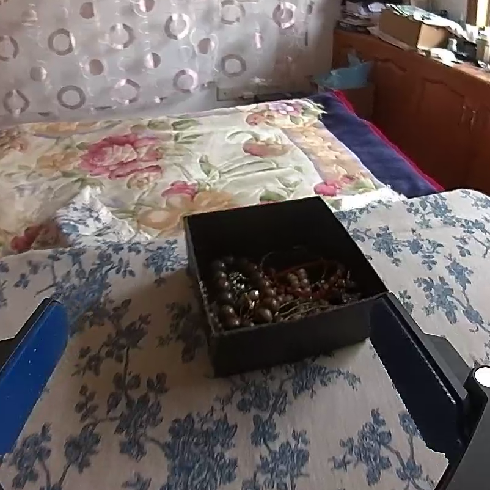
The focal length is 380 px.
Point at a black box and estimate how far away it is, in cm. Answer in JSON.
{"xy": [252, 231], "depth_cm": 33.2}
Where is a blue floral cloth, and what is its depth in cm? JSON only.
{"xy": [140, 460], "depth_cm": 19.2}
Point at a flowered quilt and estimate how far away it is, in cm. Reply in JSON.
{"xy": [31, 184], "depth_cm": 101.2}
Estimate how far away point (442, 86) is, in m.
1.38
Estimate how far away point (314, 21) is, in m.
2.04
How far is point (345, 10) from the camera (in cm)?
202.3
